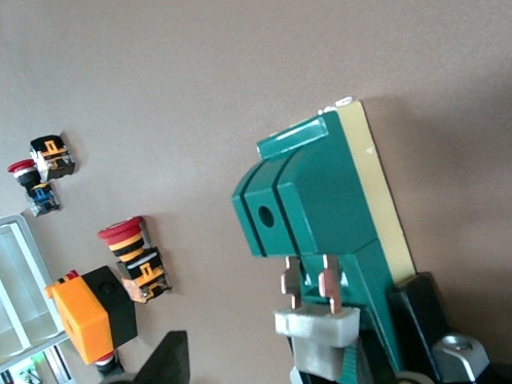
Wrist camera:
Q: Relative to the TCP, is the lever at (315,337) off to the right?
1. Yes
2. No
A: 1.
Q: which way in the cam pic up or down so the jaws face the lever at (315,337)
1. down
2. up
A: 2.
